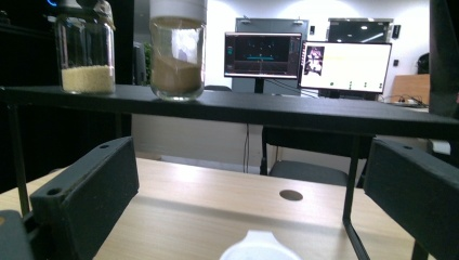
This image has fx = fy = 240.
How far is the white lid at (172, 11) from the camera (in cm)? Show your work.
Actual size ≈ 5.4 cm
Edge pixels: (151, 11), (206, 11)
Size in the image = 206 − 151 = 55 px
Depth = focal length × actual size / size in the image = 240 × 5.4 / 55 = 23.6 cm
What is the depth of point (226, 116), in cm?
22.8
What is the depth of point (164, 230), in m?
0.374
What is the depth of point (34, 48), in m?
1.252
